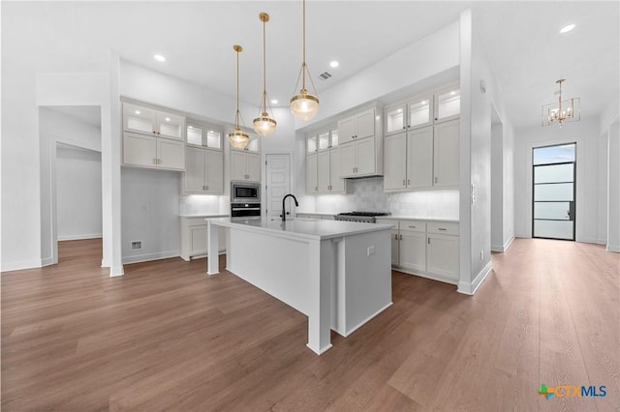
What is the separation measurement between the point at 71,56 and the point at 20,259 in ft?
11.5

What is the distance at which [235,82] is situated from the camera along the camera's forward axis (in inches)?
177

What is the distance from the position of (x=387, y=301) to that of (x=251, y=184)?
4.17 meters

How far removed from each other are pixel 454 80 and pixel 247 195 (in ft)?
14.6

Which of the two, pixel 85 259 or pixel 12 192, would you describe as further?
pixel 85 259

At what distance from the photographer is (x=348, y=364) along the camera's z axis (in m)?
1.58

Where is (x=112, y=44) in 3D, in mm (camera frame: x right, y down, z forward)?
(-2904, -2390, 3395)

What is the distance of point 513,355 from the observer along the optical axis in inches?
65.3

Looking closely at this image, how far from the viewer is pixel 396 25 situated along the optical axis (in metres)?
2.99

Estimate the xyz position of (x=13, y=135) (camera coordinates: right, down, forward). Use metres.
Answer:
(-5.01, -1.18, 3.89)

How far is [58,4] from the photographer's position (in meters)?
2.72

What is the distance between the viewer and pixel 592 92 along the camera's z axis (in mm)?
4734

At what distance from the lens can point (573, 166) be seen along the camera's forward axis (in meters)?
6.32

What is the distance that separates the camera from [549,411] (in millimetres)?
1219

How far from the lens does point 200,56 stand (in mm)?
3701

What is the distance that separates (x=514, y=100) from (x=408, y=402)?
6.52 m

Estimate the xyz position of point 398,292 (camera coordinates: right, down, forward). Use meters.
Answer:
(1.08, 1.06, 2.82)

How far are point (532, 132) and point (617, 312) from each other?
6.69m

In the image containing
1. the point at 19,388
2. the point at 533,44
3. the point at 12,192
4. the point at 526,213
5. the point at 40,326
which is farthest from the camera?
the point at 526,213

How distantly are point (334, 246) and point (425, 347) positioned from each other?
1019 millimetres

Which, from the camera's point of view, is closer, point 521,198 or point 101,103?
point 101,103

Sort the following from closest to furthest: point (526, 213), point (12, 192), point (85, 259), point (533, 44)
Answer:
point (533, 44), point (12, 192), point (85, 259), point (526, 213)

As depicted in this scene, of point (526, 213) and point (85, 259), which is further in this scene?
point (526, 213)
